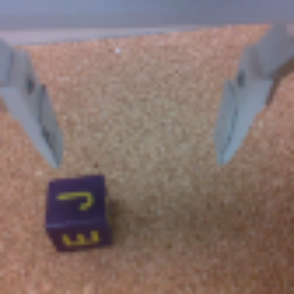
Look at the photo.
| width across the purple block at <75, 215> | 0.03 metres. |
